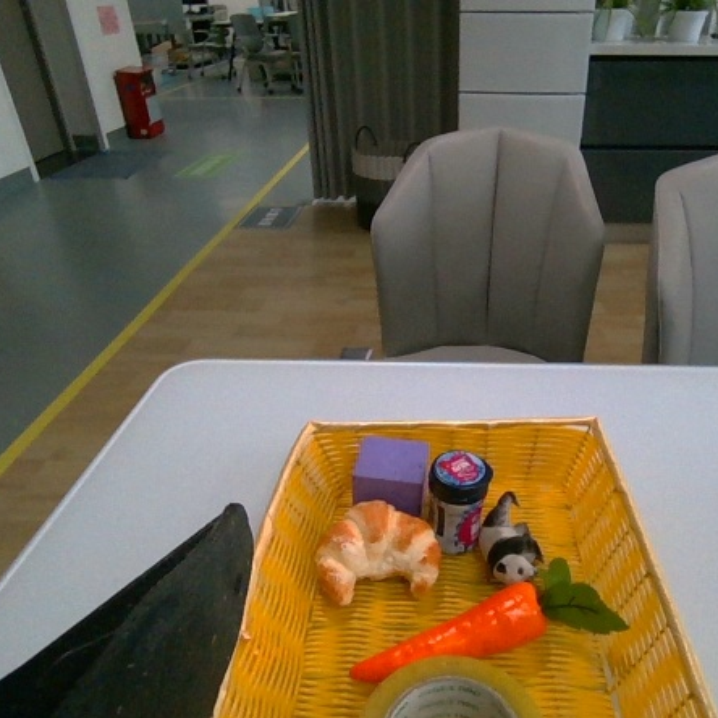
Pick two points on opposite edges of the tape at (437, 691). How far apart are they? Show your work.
Physical size ≈ 10.3 cm
Opposite edges: (363, 716), (540, 716)
Apparent size = 540 − 363 = 177 px
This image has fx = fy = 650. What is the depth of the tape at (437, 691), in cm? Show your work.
Depth = focal length × physical size ÷ apparent size = 650 × 10.3 ÷ 177 = 37.8 cm
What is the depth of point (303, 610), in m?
0.48
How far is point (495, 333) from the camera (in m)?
1.31
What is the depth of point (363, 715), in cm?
36.9
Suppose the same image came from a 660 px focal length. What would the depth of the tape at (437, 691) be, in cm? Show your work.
Depth = focal length × physical size ÷ apparent size = 660 × 10.3 ÷ 177 = 38.4 cm
